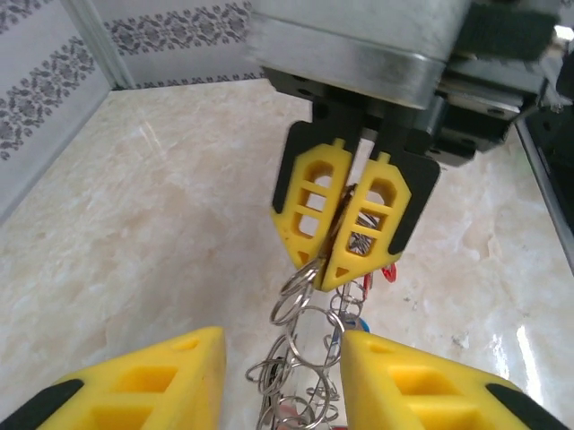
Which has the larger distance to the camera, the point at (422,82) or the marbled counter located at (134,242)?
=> The marbled counter located at (134,242) is the more distant one.
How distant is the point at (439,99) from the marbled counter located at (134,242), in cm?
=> I'd say 40.5 centimetres.
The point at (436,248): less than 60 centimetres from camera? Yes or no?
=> yes
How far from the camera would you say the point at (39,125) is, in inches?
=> Looks like 24.1 inches.
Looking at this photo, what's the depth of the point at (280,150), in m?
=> It's about 0.505 metres away.
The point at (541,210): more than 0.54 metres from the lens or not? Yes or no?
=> no
